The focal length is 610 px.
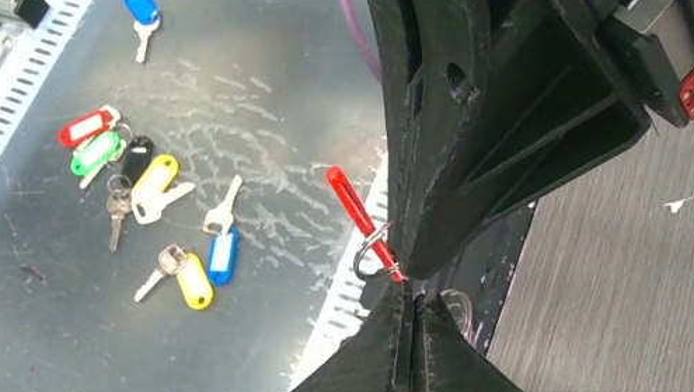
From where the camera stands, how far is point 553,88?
0.145m

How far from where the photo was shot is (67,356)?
49.9 cm

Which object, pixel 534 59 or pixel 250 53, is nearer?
pixel 534 59

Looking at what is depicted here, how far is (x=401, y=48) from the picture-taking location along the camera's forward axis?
0.136 metres

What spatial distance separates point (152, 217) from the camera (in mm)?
523

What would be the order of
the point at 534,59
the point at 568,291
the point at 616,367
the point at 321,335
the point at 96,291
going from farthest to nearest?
the point at 96,291 → the point at 321,335 → the point at 568,291 → the point at 616,367 → the point at 534,59

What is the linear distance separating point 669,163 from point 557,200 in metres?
0.092

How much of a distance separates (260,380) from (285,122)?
21.3cm

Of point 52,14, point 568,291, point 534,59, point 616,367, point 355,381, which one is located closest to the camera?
point 355,381

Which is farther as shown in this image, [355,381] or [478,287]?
[478,287]

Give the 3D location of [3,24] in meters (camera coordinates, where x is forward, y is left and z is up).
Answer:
(0.642, 0.330, 0.166)

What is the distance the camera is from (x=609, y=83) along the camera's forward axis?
13.0cm

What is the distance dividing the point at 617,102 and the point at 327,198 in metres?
0.364

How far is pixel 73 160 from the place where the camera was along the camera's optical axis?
1.841 feet

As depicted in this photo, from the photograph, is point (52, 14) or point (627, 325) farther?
point (52, 14)

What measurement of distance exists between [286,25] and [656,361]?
1.368 feet

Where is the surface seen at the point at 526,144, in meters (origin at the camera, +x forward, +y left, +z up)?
(0.147, -0.045, 0.013)

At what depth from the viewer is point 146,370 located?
480 millimetres

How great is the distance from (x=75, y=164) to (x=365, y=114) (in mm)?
257

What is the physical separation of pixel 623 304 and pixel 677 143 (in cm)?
13.7

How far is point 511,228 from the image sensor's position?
454 mm

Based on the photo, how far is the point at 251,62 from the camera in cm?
56.0

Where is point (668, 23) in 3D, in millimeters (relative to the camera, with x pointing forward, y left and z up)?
(112, -62, 34)
